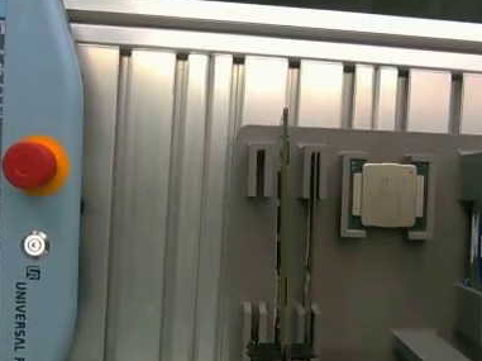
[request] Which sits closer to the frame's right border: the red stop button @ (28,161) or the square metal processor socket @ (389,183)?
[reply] The square metal processor socket.
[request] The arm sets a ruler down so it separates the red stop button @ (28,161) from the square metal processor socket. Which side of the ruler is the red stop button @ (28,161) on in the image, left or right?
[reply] Left.
